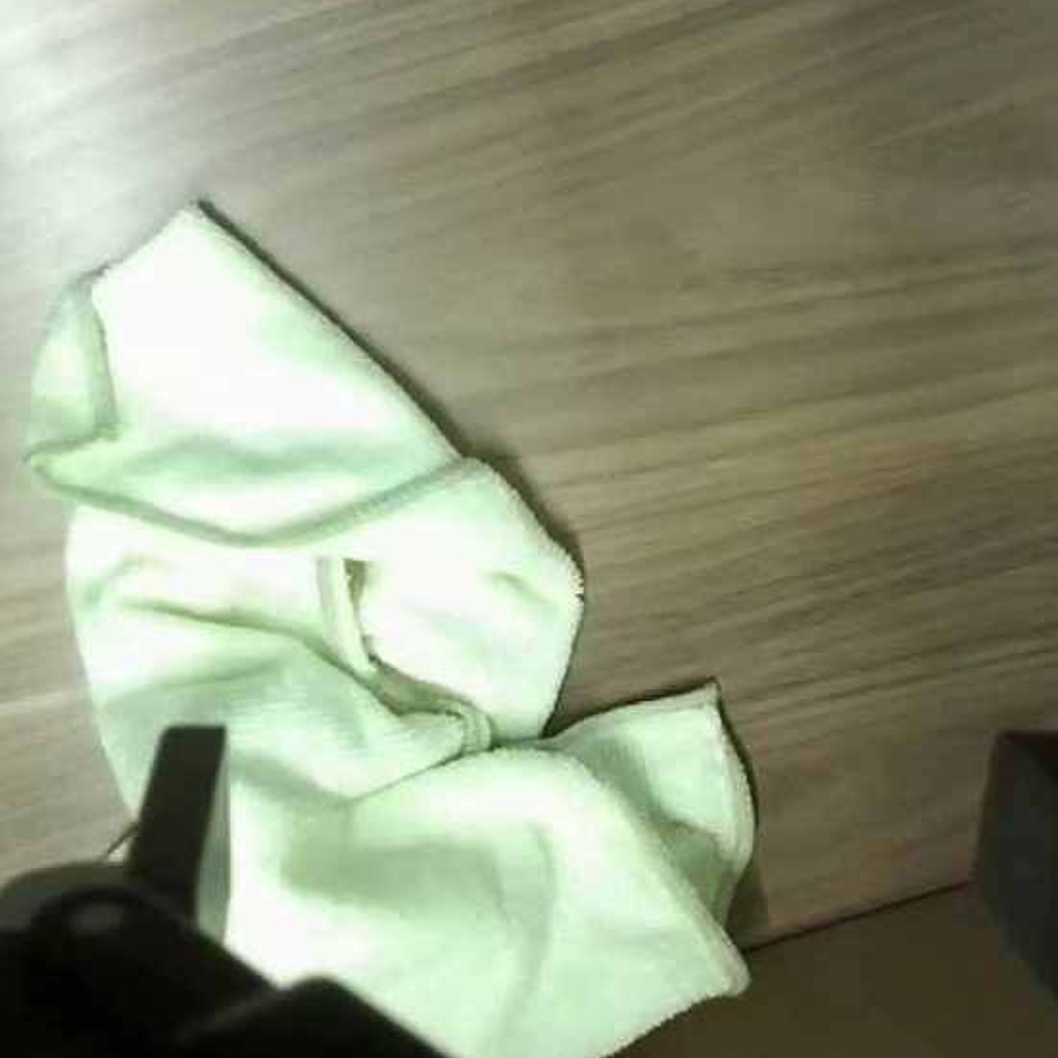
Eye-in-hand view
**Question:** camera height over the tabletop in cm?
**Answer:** approx. 38.1cm

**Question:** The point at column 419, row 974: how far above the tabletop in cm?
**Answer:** approx. 7.4cm

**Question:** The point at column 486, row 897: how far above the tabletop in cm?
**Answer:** approx. 5.8cm

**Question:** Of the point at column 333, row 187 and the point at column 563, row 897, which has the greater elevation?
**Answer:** the point at column 563, row 897

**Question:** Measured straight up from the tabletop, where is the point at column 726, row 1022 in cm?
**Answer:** approx. 2.9cm

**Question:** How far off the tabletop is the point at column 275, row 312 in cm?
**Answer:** approx. 1.7cm

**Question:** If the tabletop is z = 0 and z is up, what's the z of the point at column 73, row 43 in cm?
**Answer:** approx. 0.0cm

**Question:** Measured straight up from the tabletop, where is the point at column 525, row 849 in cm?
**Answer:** approx. 4.2cm

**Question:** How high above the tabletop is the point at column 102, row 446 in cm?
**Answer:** approx. 3.1cm

